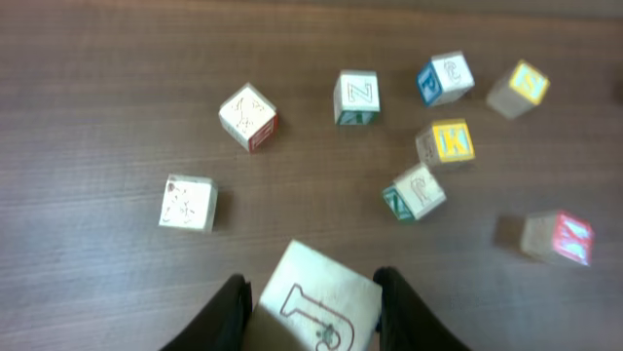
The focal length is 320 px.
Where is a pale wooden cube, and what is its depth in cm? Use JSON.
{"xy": [191, 191], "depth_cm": 20.8}
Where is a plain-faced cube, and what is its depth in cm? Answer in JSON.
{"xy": [355, 92], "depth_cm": 24.2}
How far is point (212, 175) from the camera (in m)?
0.24
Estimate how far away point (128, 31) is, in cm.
26.5
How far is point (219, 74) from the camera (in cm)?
26.5
